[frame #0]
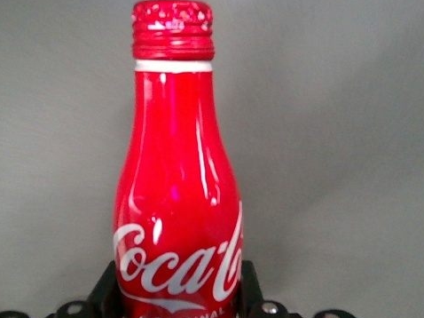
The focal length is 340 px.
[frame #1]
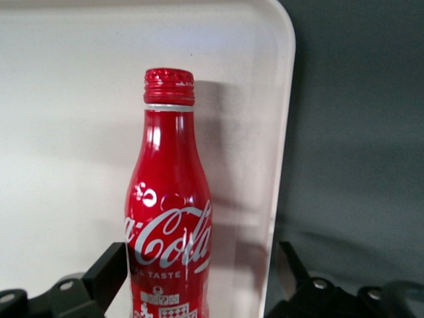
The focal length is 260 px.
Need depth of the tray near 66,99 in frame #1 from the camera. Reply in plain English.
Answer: Approximately 20.5cm.
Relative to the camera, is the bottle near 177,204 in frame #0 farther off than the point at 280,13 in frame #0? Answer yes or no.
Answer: no
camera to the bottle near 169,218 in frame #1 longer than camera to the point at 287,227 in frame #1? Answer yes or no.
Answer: no
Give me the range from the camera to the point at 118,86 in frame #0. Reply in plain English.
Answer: The camera is 20.9cm from the point at 118,86 in frame #0.
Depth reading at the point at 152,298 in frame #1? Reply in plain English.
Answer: About 13.7cm.
